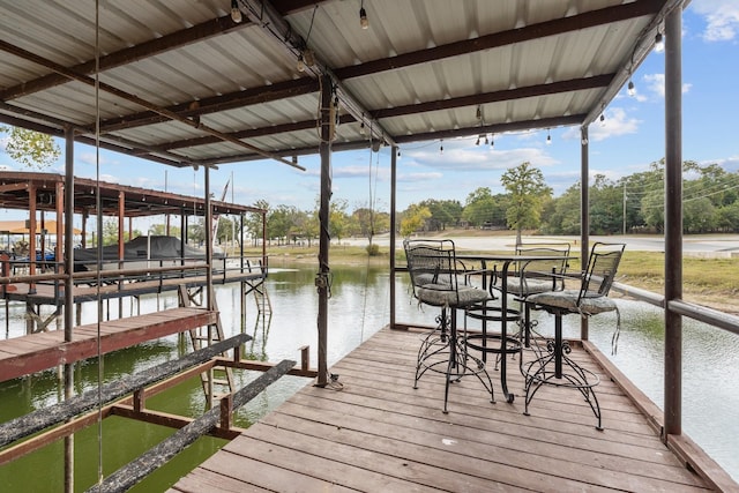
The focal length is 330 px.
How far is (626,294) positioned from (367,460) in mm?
1962

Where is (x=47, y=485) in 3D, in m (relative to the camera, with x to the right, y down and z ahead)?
(-3.40, 2.53, 3.50)

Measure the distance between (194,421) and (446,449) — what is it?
1.59 m

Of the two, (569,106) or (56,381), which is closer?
(569,106)

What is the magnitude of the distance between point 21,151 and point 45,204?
17.9 ft

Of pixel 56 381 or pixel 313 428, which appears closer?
pixel 313 428

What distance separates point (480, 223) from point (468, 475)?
22.5 feet

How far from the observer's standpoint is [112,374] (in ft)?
21.0

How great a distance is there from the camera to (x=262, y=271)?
414 inches

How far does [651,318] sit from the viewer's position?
10062 mm

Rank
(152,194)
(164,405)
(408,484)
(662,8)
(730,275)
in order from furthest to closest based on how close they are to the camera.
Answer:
(730,275) → (152,194) → (164,405) → (662,8) → (408,484)

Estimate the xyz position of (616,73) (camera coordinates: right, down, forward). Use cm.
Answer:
(194, -136, 260)

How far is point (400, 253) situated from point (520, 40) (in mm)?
10166

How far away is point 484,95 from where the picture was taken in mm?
3018

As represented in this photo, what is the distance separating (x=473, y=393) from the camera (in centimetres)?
235

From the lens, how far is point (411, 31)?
2104 millimetres

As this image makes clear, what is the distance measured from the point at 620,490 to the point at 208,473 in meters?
1.79

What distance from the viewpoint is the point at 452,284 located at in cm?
228

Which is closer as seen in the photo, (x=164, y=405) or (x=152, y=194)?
(x=164, y=405)

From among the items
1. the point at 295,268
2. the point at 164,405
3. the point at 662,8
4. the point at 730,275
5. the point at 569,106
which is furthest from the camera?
the point at 295,268

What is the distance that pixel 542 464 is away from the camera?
156 centimetres

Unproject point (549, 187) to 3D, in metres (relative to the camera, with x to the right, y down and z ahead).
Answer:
(4.41, -1.45, 8.12)

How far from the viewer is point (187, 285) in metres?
8.38
